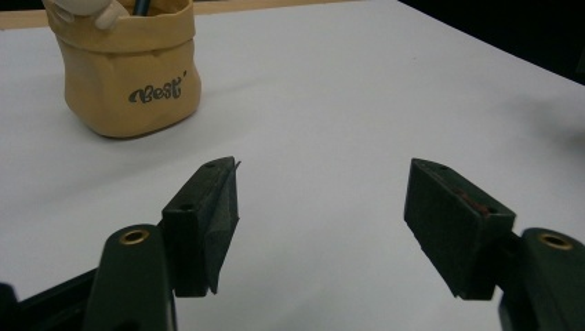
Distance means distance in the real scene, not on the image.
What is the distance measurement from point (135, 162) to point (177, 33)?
83 millimetres

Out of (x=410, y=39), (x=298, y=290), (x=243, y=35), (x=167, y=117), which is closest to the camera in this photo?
(x=298, y=290)

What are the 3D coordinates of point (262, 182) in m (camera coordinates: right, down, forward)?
(-0.020, 0.011, 0.196)

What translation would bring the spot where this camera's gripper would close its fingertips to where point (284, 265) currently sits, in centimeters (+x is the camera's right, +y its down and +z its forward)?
(-1.4, 4.5, 4.3)

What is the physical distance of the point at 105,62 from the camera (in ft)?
0.531

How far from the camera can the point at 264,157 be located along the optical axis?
0.698 feet

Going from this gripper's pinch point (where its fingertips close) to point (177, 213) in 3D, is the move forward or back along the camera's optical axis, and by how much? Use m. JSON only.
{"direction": "back", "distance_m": 0.049}

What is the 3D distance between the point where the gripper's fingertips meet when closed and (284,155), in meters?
0.107

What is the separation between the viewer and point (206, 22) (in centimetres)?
36.1

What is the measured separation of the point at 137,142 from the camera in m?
0.202

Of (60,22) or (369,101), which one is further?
(369,101)

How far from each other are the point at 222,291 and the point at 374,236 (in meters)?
0.093

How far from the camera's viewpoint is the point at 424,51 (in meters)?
0.411

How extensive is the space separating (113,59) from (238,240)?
0.120 meters

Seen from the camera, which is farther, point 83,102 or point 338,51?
point 338,51

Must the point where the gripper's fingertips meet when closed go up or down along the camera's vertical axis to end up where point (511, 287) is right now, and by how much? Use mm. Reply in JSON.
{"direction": "down", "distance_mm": 20}

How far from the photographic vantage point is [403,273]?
0.165m

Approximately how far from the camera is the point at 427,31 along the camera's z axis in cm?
47.7

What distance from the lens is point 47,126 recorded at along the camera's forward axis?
0.651 ft

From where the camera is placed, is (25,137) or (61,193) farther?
(25,137)

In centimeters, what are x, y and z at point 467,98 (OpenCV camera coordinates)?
(19.4, -7.5, 33.2)

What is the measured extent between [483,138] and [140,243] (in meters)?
0.306

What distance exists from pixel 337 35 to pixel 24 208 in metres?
0.374

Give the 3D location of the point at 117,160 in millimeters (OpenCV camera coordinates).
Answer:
(-110, -3, 188)

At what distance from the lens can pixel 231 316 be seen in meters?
0.135

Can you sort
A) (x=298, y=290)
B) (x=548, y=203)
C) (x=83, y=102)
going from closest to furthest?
1. (x=298, y=290)
2. (x=83, y=102)
3. (x=548, y=203)
